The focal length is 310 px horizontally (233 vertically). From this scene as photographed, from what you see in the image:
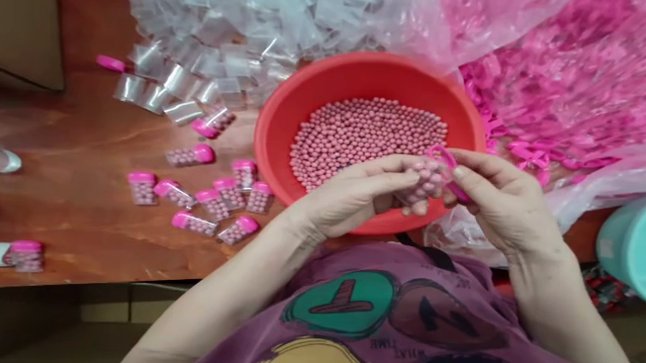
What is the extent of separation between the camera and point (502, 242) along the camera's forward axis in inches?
10.45

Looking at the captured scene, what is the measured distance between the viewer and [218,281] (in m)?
0.272

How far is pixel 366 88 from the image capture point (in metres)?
0.540

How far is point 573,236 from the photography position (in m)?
0.569

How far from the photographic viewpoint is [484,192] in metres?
0.261

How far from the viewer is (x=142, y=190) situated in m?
0.578

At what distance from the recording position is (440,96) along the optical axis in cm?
49.5

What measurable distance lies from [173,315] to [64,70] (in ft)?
1.833

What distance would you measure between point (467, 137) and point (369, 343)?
0.430m

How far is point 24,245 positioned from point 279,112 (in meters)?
0.532

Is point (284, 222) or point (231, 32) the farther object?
point (231, 32)

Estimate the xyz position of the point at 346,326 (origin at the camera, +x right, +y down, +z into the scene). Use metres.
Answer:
(0.013, 0.115, 0.169)

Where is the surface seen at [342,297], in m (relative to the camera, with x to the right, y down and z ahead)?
(0.012, 0.105, 0.198)

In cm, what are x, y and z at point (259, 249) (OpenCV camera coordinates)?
(-5.7, 8.0, 27.8)

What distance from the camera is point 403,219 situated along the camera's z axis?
48.9cm

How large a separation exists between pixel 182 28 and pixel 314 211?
0.474m

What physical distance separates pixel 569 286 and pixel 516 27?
0.413 m

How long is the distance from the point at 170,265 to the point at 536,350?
587 millimetres

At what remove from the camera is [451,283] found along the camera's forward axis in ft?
0.843
